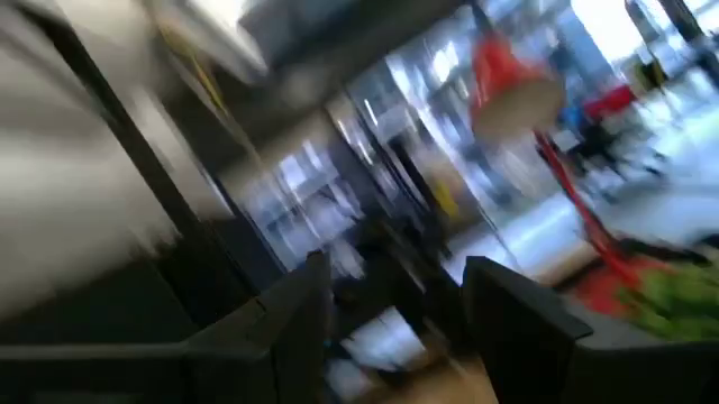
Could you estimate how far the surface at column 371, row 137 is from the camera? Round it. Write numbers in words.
Two hundred forty-one centimetres
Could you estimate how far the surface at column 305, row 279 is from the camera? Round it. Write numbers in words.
Nine centimetres
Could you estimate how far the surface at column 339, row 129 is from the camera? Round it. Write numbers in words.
Two hundred thirty-seven centimetres
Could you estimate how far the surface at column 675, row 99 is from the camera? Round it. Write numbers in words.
Two hundred thirty-one centimetres
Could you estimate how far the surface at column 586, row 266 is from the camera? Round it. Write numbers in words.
Seventy-four centimetres
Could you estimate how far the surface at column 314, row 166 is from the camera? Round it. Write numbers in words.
Two hundred thirty-two centimetres
